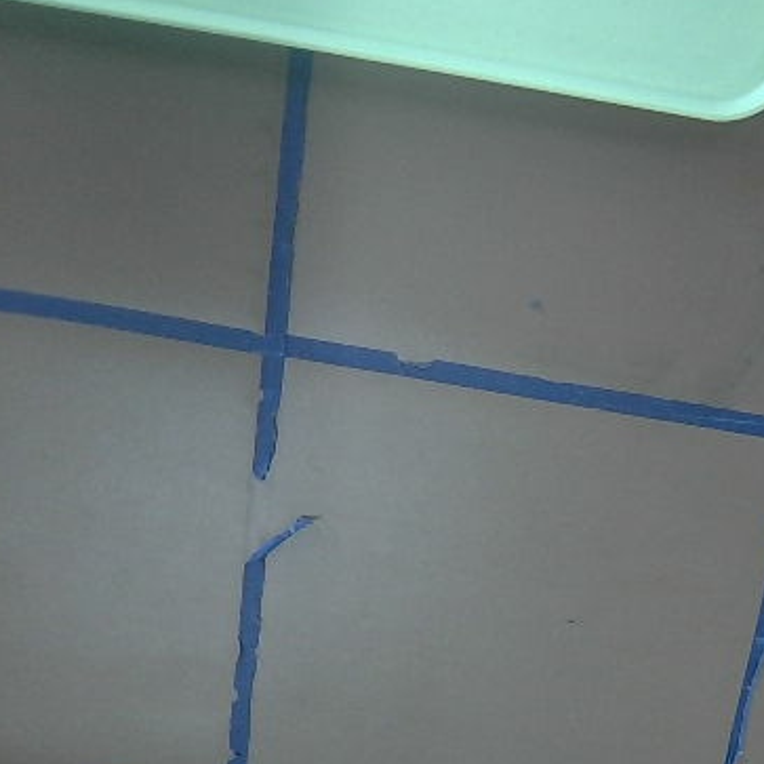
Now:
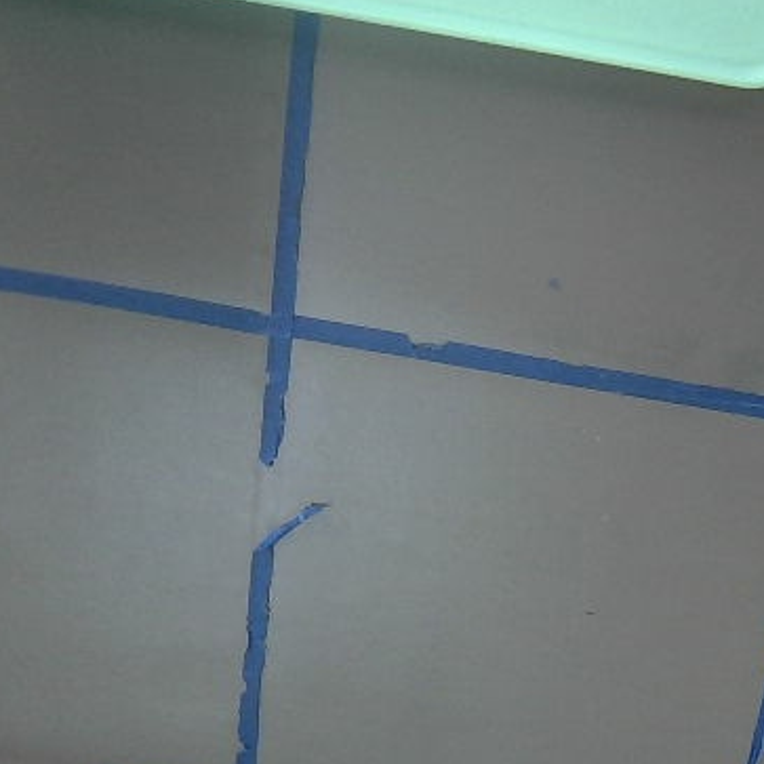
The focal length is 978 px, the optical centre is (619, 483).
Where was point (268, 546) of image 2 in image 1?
[260, 557]
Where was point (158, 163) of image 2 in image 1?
[158, 190]
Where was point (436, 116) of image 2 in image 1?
[423, 147]
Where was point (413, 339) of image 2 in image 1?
[401, 358]
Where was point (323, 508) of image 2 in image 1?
[313, 520]
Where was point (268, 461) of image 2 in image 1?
[261, 476]
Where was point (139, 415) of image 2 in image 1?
[136, 431]
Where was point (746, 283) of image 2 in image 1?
[718, 304]
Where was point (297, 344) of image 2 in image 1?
[290, 362]
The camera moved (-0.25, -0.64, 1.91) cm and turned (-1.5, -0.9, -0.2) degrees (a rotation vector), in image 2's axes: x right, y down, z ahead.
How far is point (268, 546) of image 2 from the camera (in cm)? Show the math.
Match in image 1: (260, 557)
Lens distortion: small
With the camera's turn undone = (260, 557) rotated by (1.5, 0.9, 0.2) degrees = (278, 530)
Shift in y = 530 - 546 = -16 px
Pixels from centre = 530 - 483 = 47 px
Depth = (focal length * move down - pixels from centre * move ahead) / shift = (978 * (-0.64) - 47 * 1.91) / (-16) = (-625.92 - 89.77) / (-16) = -715.69 / (-16) = 44.7 cm
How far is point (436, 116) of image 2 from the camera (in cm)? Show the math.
Match in image 1: (423, 147)
Lens distortion: small
With the camera's turn undone = (423, 147) rotated by (1.5, 0.9, 0.2) degrees = (438, 119)
Shift in y = 119 - 116 = 3 px, too small to triangulate
Depth ≈ 39.1 cm
